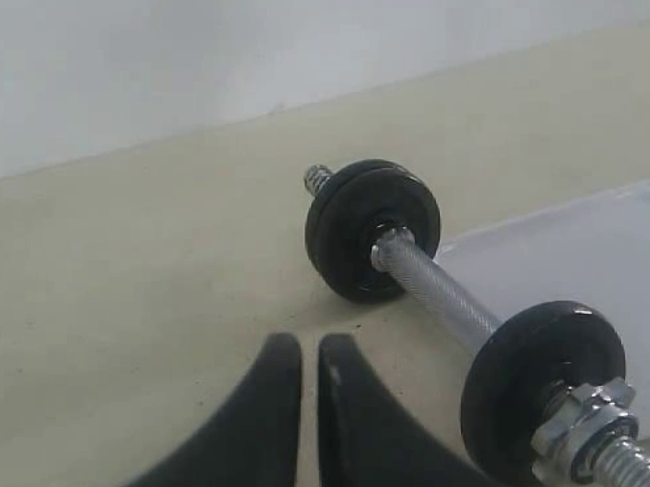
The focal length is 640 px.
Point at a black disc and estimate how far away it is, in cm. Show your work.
Pixel: (373, 194)
Edge pixels: (325, 281), (414, 178)
Size in pixels = sqrt((414 - 325)^2 + (281 - 178)^2) = 136 px
Real size ≈ 8.8 cm
Distance from the camera = focal length * real size / size in pixels = 640 * 8.8 / 136 = 41.4 cm
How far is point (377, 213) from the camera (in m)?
0.41
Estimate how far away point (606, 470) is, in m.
0.26
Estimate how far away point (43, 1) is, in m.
0.59
